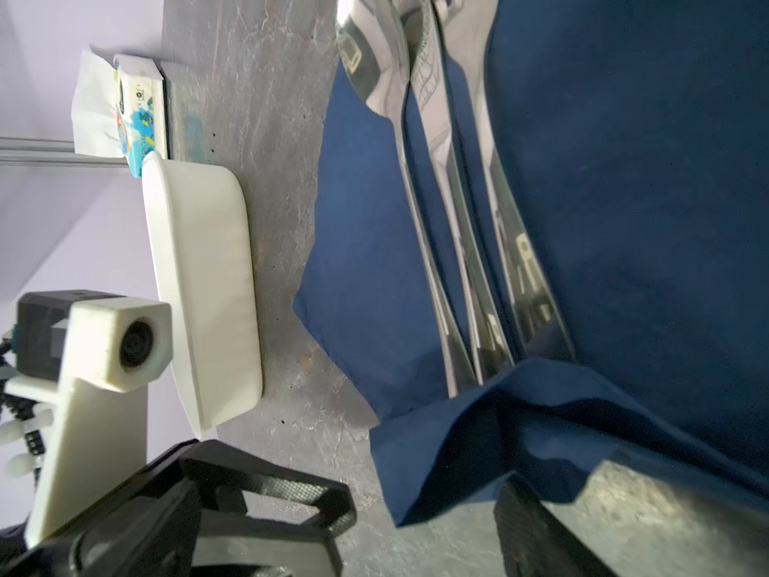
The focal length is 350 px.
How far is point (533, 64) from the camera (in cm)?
9.8
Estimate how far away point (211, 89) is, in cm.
34.0
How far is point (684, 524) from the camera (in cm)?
8.7
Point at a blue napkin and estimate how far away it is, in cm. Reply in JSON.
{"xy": [666, 118], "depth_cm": 7.7}
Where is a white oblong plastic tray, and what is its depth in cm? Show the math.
Position in the image: (194, 200)
Opposite edges: (188, 162), (226, 420)
Size in the image = sqrt((226 - 188)^2 + (420 - 162)^2) = 261 px
Physical size: about 21.8 cm
Depth = focal length * physical size / size in the image = 350 * 21.8 / 261 = 29.2 cm
